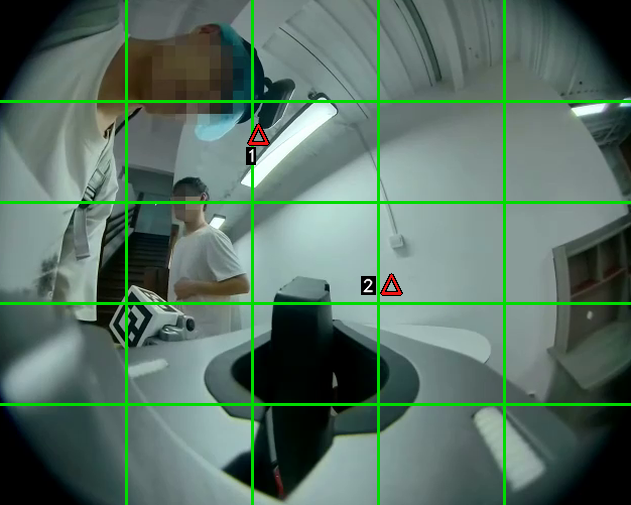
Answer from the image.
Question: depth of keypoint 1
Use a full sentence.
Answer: The estimated depth of keypoint 1 from the camera is 1.29 m.

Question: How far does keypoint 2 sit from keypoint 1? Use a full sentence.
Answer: A string stretched from keypoint 1 to keypoint 2 would measure 1.89 m.

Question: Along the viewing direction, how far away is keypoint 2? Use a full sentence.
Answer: Keypoint 2 lies at roughly 1.06 m from the camera.

